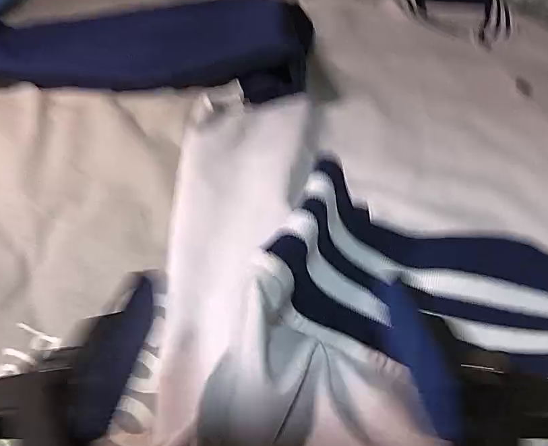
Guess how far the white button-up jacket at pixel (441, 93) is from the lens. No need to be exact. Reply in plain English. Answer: The range from the camera to the white button-up jacket at pixel (441, 93) is 37 centimeters.
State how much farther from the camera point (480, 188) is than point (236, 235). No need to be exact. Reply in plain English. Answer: The additional distance from the camera to point (480, 188), beyond point (236, 235), is 6 centimeters.
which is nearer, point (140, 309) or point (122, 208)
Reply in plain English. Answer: Comparing how far point (140, 309) and point (122, 208) are from the camera, the nearer is point (140, 309).
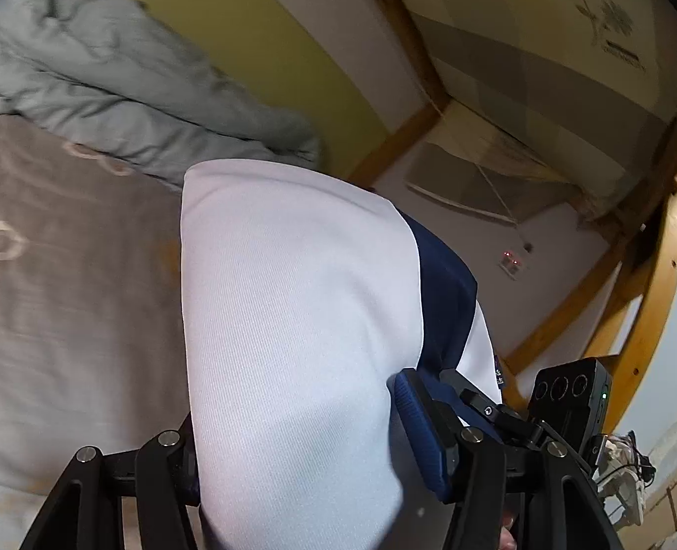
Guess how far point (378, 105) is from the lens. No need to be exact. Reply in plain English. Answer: The range from the camera to point (378, 105) is 116 centimeters.
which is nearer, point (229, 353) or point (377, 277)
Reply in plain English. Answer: Comparing how far point (229, 353) and point (377, 277) are from the camera, the nearer is point (229, 353).
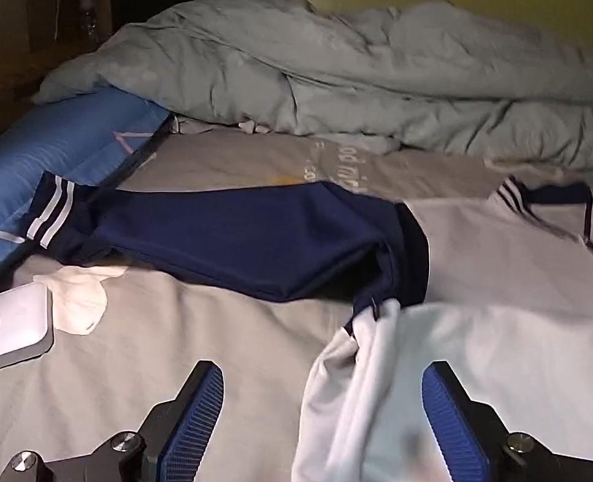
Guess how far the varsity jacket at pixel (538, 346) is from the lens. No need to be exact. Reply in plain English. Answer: The range from the camera to the varsity jacket at pixel (538, 346) is 21 centimeters.
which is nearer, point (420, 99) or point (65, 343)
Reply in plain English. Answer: Comparing how far point (420, 99) and point (65, 343) are from the camera, the nearer is point (65, 343).
